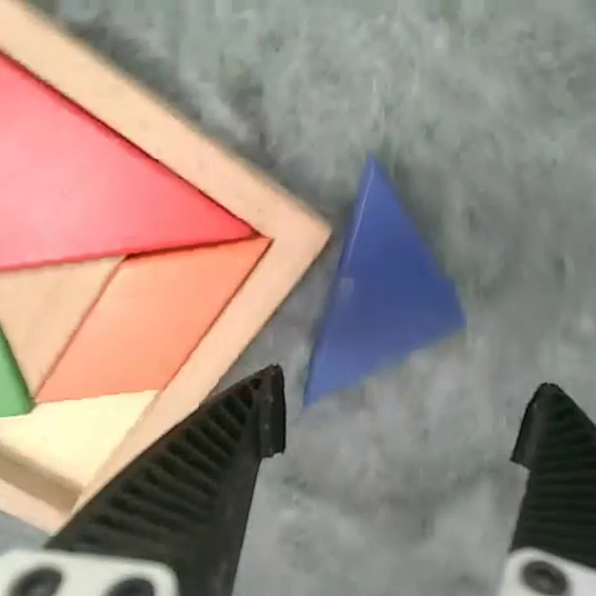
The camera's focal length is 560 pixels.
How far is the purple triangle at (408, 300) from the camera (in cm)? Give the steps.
Real size ≈ 3.5 cm
Endpoints: (334, 279), (463, 317)
Apparent size = sqrt((463 - 334)^2 + (317 - 279)^2) = 134 px
Distance = focal length * real size / apparent size = 560 * 3.5 / 134 = 14.6 cm
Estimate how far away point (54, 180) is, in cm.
12.7
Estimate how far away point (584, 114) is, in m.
0.128
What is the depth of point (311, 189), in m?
0.136
